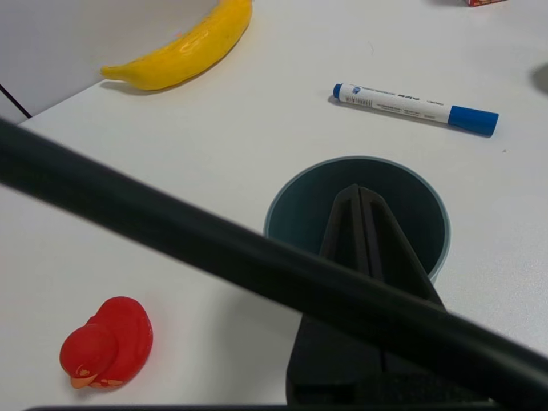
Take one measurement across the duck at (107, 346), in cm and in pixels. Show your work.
True size ~ 4.1 cm
Edges: (85, 323), (134, 375)
Size in pixels = sqrt((134 - 85)**2 + (375 - 323)**2) = 71 px
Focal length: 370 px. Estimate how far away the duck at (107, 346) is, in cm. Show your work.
Depth = focal length * true size / size in pixels = 370 * 4.1 / 71 = 21.4 cm
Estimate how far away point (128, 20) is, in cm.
38.8
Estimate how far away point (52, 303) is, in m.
0.25
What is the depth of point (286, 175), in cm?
29.9
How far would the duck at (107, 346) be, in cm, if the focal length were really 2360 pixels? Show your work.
Depth = focal length * true size / size in pixels = 2360 * 4.1 / 71 = 136.3 cm
